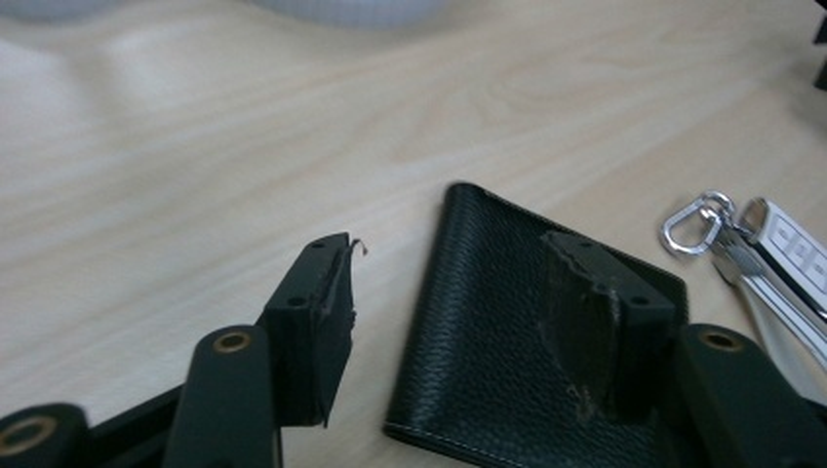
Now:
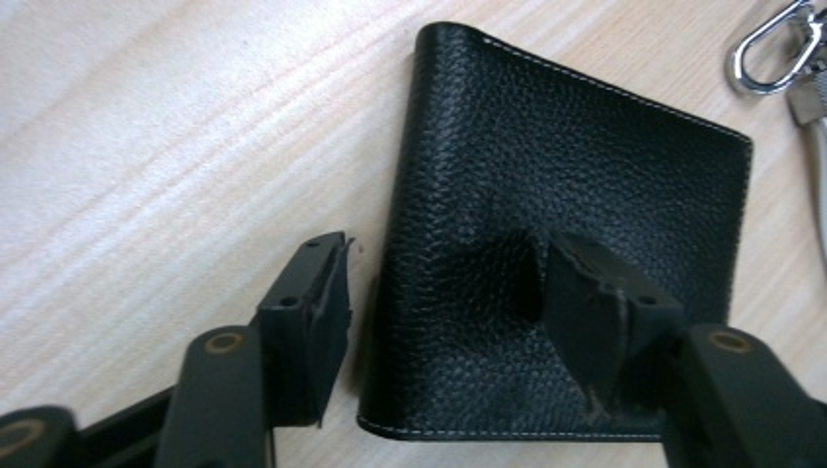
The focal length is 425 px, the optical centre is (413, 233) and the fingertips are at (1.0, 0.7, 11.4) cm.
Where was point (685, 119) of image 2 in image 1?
[638, 263]
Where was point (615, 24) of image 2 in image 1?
[574, 203]
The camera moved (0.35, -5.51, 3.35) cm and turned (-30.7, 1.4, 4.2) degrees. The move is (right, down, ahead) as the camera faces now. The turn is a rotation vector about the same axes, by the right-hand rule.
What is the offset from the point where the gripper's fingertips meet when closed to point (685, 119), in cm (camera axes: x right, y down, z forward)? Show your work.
Match in image 1: (638, 263)
Lens distortion: small
Without the rotation = (638, 263) rotated by (30.7, -1.4, -4.2) degrees = (645, 2)
Parallax in y = 2 - 119 = -117 px
Pixels from centre = 2 - 233 = -231 px
Depth = (focal length * move down - pixels from centre * move ahead) / parallax = (425 * (-5.51) - (-231) * 3.35) / (-117) = (-2341.75 - (-773.85)) / (-117) = -1567.9 / (-117) = 13.4 cm
Right of the camera = (x - centre x) * depth / focal length = (685 - 413) * 13.4 / 425 = 8.6 cm
Down from the camera = (y - centre y) * depth / focal length = (119 - 233) * 13.4 / 425 = -3.6 cm
Offset = (right, down, depth) - fingertips = (8.6, -3.6, 13.4) - (1.0, 0.7, 11.4) = (7.6, -4.3, 2.0) cm
If I closed now, would that point be between the fingertips? no
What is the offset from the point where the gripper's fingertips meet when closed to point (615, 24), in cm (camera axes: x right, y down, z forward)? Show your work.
Match in image 1: (574, 203)
Lens distortion: small
Without the rotation = (574, 203) rotated by (30.7, -1.4, -4.2) degrees = (583, -75)
Parallax in y = -75 - 24 = -99 px
Pixels from centre = -75 - 233 = -308 px
Depth = (focal length * move down - pixels from centre * move ahead) / parallax = (425 * (-5.51) - (-308) * 3.35) / (-99) = (-2341.75 - (-1031.8)) / (-99) = -1309.95 / (-99) = 13.2 cm
Right of the camera = (x - centre x) * depth / focal length = (615 - 413) * 13.2 / 425 = 6.3 cm
Down from the camera = (y - centre y) * depth / focal length = (24 - 233) * 13.2 / 425 = -6.5 cm
Offset = (right, down, depth) - fingertips = (6.3, -6.5, 13.2) - (1.0, 0.7, 11.4) = (5.3, -7.2, 1.8) cm
If I closed now, would that point be between the fingertips? no
